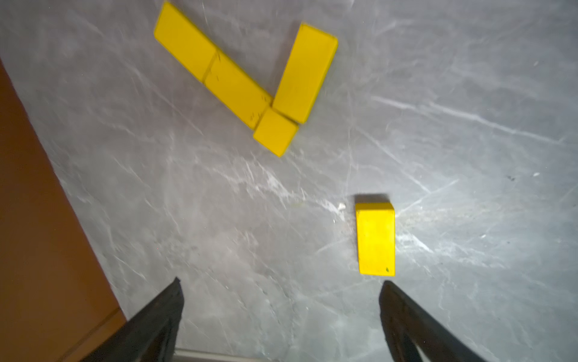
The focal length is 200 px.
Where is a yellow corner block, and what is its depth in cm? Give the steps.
Location: (177, 33)
Edges: (159, 16), (209, 65)
Size in the image = √((209 − 159)² + (65 − 16)²) = 70 px
Actual size ≈ 6.0 cm
Depth = focal length × actual size / size in the image = 200 × 6.0 / 70 = 17.1 cm
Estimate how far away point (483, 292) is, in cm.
17.5
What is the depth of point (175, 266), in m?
0.278
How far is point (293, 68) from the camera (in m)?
0.158
